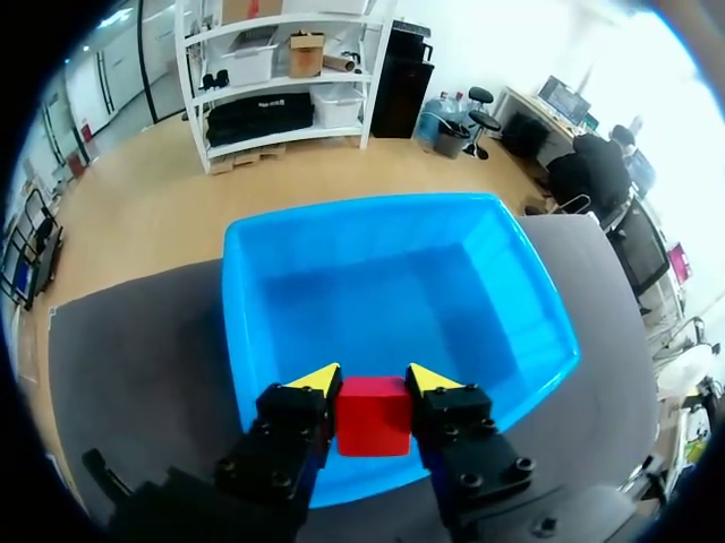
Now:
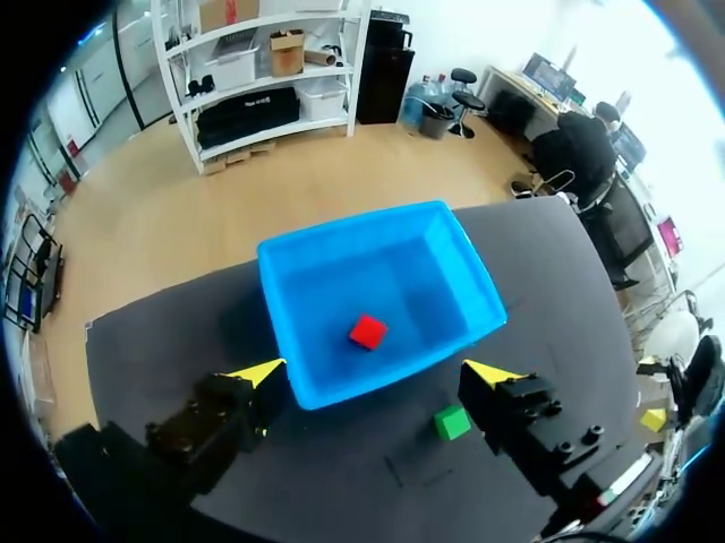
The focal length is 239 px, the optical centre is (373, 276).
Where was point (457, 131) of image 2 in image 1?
[471, 152]
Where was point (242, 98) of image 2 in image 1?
[256, 99]
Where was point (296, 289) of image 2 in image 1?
[280, 300]
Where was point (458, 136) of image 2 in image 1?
[472, 156]
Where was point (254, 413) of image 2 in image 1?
on the gripper
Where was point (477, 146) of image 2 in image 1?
[491, 168]
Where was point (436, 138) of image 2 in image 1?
[451, 157]
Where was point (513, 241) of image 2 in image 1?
[556, 259]
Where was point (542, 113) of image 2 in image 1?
[555, 137]
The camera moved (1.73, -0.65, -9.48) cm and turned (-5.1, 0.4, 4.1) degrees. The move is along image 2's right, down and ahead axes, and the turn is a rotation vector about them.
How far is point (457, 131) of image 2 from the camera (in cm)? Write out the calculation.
Same point in image 1: (471, 152)
Lens distortion: too large to triangulate
Estimated depth ≈ 179.5 cm
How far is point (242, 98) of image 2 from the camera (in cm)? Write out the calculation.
Same point in image 1: (256, 99)
Lens distortion: too large to triangulate
Estimated depth ≈ 110.8 cm
